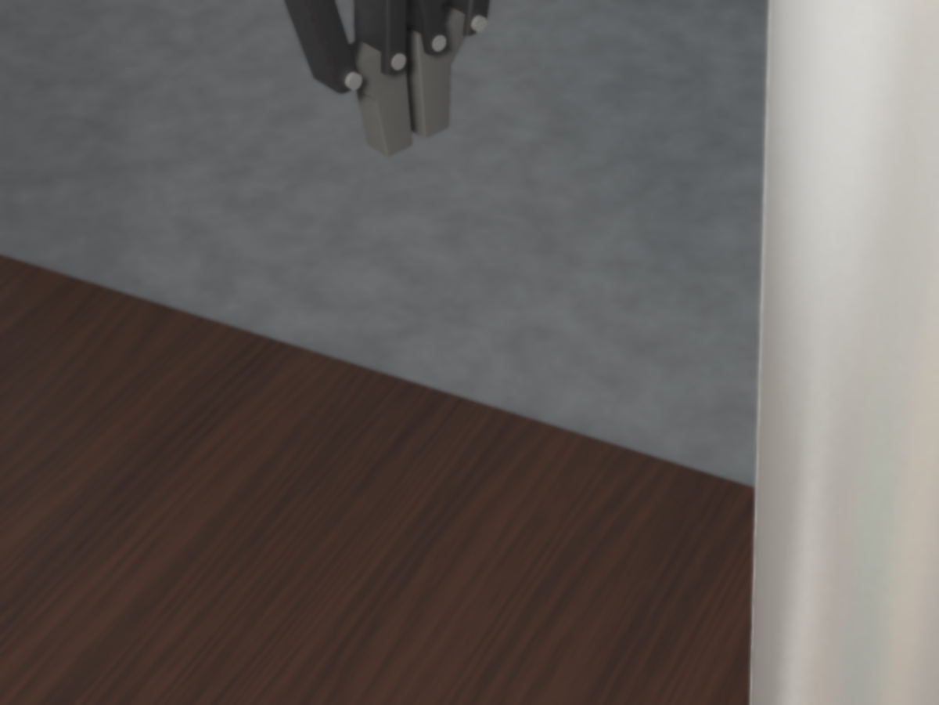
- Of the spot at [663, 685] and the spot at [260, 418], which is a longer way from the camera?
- the spot at [260, 418]
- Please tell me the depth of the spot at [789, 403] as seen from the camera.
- approximately 5.5 inches
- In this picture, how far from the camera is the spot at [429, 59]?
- approximately 17.2 inches
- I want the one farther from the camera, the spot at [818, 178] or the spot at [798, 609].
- the spot at [798, 609]
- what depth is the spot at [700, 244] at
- approximately 87.7 inches
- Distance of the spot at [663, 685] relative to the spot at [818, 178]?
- approximately 20.9 inches
